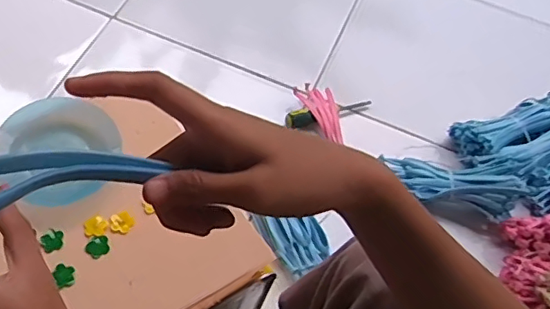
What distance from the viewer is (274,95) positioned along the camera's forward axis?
96.4 centimetres

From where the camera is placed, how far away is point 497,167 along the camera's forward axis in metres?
0.851

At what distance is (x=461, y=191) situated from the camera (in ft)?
2.743

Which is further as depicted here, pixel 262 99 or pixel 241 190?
pixel 262 99

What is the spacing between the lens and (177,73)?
1005mm

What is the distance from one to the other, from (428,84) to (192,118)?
48.56 inches

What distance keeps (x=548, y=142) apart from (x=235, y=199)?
78.3 cm

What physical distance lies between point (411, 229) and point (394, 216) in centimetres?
1.3

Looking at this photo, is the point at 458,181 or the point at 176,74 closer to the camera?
the point at 458,181

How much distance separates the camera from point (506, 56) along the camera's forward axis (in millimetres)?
1231

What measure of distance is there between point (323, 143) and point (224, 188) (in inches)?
2.49

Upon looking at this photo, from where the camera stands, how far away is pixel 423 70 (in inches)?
54.65

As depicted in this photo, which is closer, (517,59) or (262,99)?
(262,99)

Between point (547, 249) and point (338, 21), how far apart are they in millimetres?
798

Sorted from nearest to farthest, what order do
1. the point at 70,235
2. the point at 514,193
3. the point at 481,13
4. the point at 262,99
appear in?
the point at 70,235 < the point at 514,193 < the point at 262,99 < the point at 481,13

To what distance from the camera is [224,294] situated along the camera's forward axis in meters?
0.509

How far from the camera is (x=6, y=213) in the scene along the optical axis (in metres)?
0.269

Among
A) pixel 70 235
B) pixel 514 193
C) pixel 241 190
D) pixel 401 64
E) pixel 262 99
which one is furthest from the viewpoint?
pixel 401 64

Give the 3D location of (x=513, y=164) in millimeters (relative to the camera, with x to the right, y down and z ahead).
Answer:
(346, 17, 853)

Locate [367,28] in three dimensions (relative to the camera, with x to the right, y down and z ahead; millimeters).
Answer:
(219, -303, 1378)

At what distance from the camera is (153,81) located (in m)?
0.257

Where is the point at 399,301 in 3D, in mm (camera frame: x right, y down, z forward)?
(75, 90, 343)

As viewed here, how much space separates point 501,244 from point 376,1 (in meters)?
0.650
